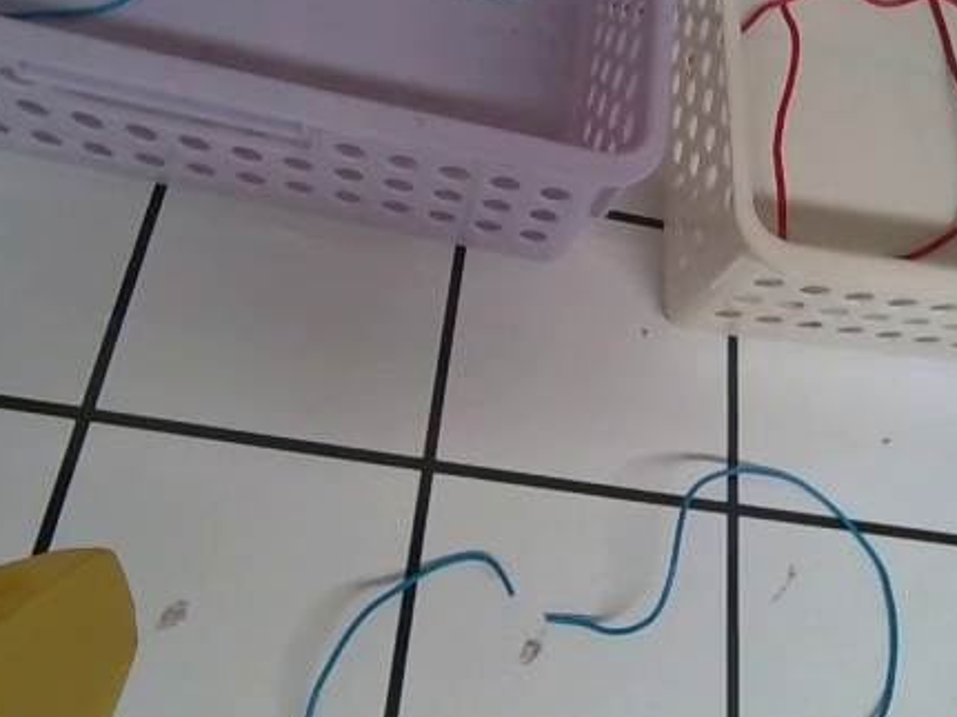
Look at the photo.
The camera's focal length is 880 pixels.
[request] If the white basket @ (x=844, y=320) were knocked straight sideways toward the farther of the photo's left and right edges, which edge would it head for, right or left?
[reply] left
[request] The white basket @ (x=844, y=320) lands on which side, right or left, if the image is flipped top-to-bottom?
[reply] right
